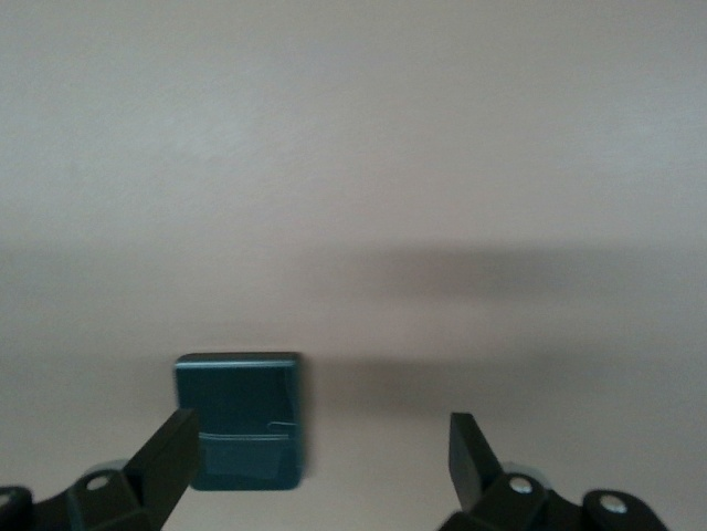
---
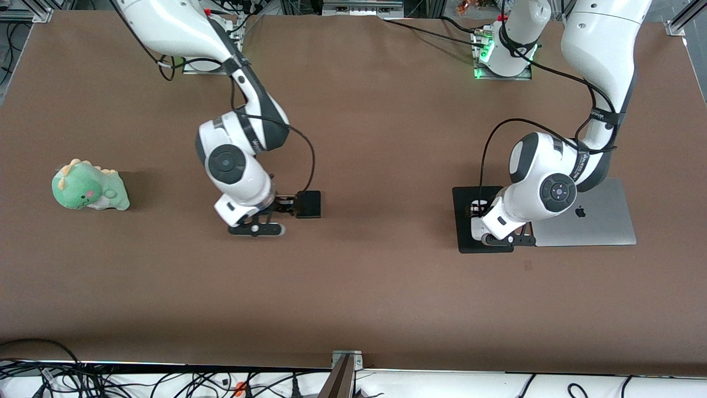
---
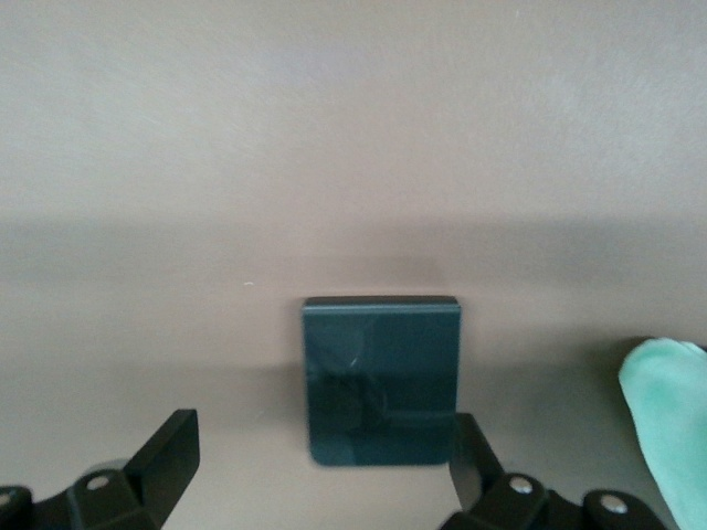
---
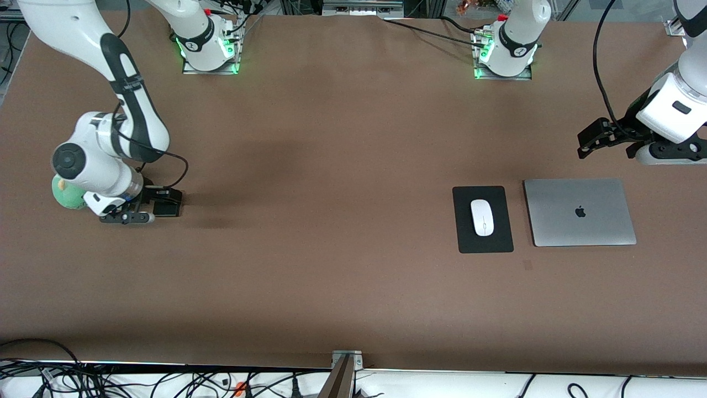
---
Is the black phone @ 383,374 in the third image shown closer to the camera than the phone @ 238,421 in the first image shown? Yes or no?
yes
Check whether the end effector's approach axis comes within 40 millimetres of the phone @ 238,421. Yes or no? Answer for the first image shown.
no
